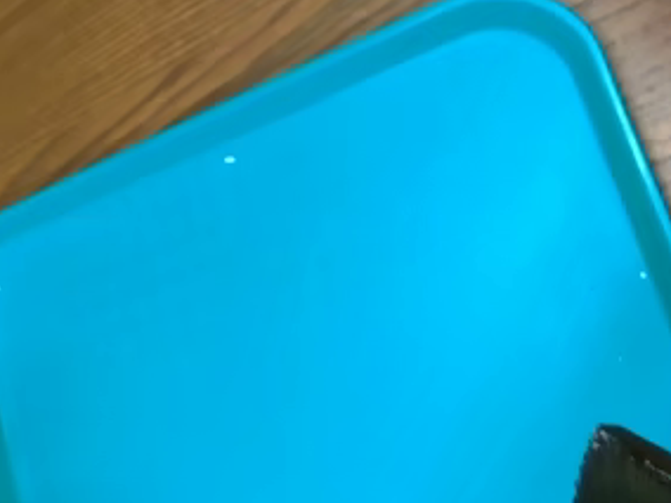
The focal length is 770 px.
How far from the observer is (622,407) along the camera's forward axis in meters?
0.325

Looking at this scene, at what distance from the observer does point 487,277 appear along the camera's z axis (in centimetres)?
34.4

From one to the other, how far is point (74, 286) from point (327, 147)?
18.3cm

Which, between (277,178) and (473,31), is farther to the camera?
(277,178)

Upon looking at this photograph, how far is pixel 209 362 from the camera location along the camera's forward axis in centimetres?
40.7

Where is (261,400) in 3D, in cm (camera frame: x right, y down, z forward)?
(-3.9, 7.5, 39.5)

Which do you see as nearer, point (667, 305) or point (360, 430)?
point (667, 305)

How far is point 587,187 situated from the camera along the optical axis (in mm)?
325

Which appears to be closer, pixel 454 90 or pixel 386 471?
pixel 454 90

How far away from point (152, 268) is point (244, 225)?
6.5 centimetres

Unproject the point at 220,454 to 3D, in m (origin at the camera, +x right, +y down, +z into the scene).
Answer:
(-0.061, 0.106, 0.407)

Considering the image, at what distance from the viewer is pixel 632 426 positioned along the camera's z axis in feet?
1.066

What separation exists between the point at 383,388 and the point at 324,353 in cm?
3.3

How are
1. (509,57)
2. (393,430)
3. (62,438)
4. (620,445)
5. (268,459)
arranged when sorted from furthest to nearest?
(62,438), (268,459), (393,430), (509,57), (620,445)

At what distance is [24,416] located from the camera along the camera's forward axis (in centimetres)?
46.8

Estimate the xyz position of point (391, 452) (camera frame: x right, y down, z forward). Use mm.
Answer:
(23, 91, 367)

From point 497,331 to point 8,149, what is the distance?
319 mm

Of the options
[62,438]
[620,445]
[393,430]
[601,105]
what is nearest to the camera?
[620,445]

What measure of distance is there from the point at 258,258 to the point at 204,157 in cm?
6.2

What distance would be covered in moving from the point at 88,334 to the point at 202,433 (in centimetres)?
9.3

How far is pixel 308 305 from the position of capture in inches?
14.98

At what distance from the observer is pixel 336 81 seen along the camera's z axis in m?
0.362

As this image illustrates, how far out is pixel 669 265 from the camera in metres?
0.305
